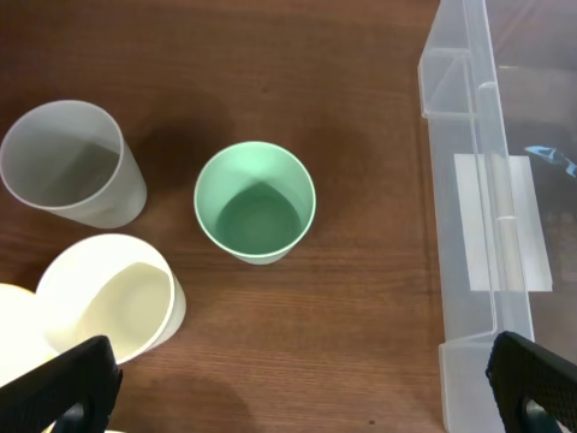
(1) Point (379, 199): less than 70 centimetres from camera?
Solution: yes
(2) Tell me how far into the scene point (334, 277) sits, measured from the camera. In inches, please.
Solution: That's 12.5 inches.
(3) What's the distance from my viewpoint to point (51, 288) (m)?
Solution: Maybe 0.239 metres.
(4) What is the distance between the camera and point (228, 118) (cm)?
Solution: About 36.3 centimetres from the camera.
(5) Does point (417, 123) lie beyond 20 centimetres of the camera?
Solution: yes
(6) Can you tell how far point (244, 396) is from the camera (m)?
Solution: Depth: 0.291 metres.
